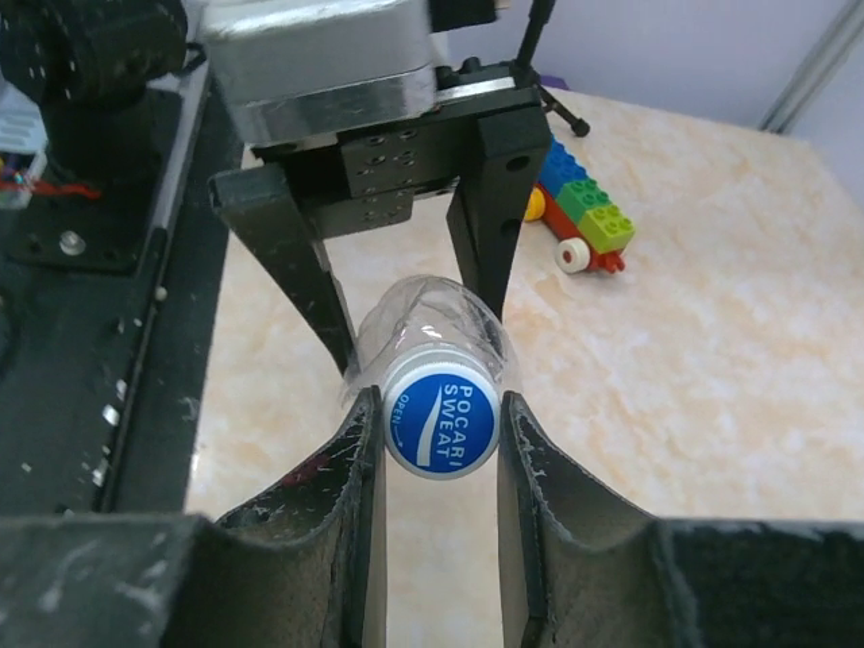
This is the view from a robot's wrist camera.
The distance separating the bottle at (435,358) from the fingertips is 17 mm.
